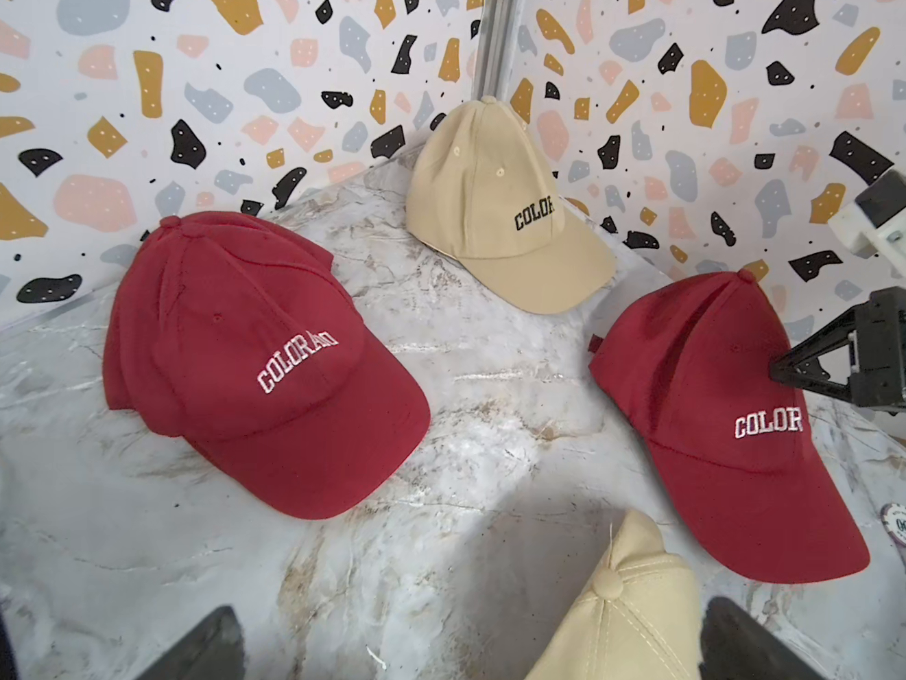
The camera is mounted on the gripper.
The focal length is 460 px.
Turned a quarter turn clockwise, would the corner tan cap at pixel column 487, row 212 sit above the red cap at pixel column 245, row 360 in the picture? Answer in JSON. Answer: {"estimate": "no"}
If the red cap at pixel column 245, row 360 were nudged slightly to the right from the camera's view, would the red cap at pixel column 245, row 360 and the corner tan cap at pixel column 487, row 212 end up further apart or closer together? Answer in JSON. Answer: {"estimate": "closer together"}
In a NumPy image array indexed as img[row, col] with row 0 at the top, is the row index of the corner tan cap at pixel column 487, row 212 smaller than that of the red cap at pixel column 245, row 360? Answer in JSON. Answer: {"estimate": "yes"}
